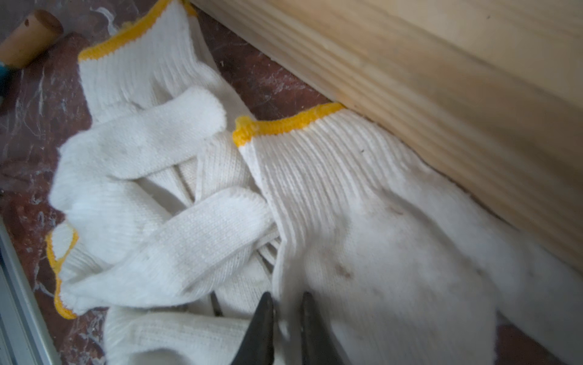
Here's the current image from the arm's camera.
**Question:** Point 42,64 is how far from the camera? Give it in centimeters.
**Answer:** approximately 23.4 centimeters

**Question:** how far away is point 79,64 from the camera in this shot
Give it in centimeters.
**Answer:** approximately 12.9 centimeters

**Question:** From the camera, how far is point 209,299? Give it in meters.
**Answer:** approximately 0.105 meters

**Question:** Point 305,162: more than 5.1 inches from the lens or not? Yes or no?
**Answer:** no

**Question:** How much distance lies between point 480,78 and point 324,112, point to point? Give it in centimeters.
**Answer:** approximately 6.0 centimeters

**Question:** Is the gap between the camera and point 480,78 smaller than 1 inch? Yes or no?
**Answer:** no

